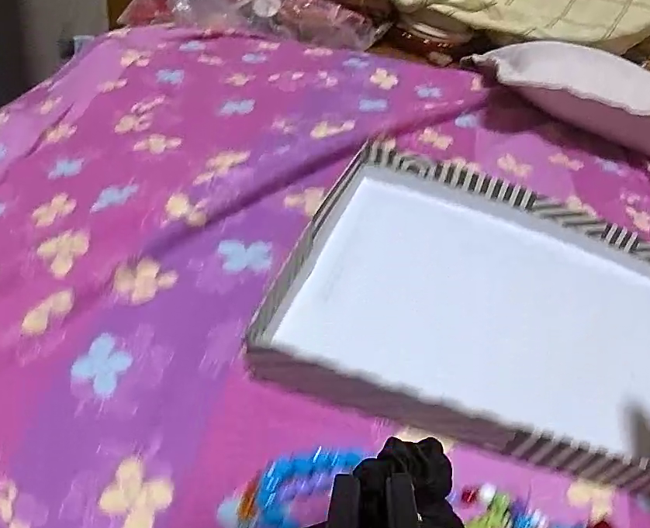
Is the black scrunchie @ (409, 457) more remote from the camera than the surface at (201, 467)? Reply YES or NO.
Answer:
NO
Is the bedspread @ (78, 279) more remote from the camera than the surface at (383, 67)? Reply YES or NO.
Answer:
NO
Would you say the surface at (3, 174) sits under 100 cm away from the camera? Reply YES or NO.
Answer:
YES
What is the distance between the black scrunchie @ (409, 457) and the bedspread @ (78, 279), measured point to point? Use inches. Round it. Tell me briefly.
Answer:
A straight line from the black scrunchie @ (409, 457) to the bedspread @ (78, 279) would be 10 in long.
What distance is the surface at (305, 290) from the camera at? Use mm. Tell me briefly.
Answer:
From where the picture was taken, the surface at (305, 290) is about 313 mm away.
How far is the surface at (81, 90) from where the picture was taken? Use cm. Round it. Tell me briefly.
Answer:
The camera is separated from the surface at (81, 90) by 55 cm.
